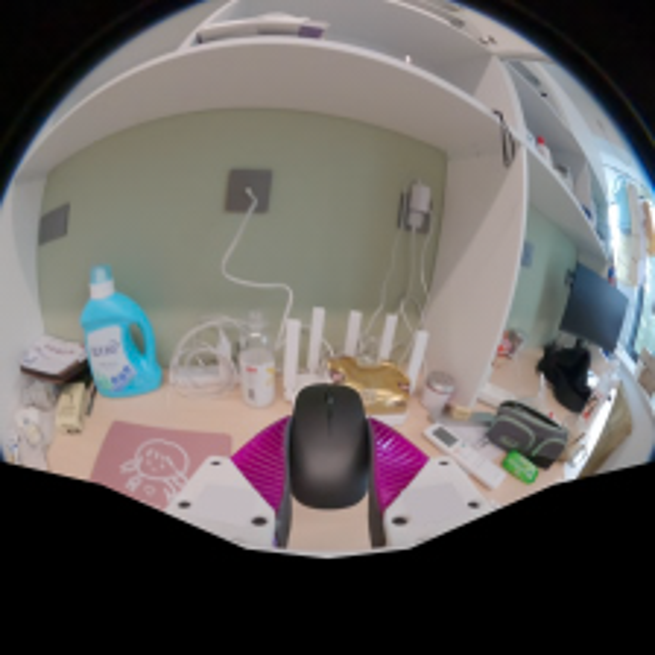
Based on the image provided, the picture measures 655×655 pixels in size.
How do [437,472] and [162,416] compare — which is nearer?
[437,472]

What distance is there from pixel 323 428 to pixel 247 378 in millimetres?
350

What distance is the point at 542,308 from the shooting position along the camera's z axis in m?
0.84

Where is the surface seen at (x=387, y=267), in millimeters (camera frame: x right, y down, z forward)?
(141, -140, 586)

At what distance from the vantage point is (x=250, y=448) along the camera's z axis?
0.354ft

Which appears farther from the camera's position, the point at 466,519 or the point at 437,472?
the point at 437,472

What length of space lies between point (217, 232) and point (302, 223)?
0.18 metres

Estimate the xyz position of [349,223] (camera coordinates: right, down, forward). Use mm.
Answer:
(46, -223, 522)

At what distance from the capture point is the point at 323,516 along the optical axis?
279 mm

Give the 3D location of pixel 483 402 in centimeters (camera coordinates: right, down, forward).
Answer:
(39.9, 19.3, 54.5)

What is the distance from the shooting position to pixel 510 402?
407mm

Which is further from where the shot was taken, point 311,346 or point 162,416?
point 311,346

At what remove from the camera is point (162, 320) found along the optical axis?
1.610 ft

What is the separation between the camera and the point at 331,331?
0.61 metres

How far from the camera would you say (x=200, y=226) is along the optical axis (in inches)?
17.49

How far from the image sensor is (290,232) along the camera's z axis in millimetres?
499

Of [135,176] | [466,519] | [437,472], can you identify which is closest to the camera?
[466,519]

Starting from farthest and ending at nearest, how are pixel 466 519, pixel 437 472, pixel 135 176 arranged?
1. pixel 135 176
2. pixel 437 472
3. pixel 466 519

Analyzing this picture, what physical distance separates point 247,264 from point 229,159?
0.23 m

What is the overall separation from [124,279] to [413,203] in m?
0.68

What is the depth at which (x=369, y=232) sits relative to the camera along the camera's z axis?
54.1 centimetres

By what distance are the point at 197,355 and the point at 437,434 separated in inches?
21.24

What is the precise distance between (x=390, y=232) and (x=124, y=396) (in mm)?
707
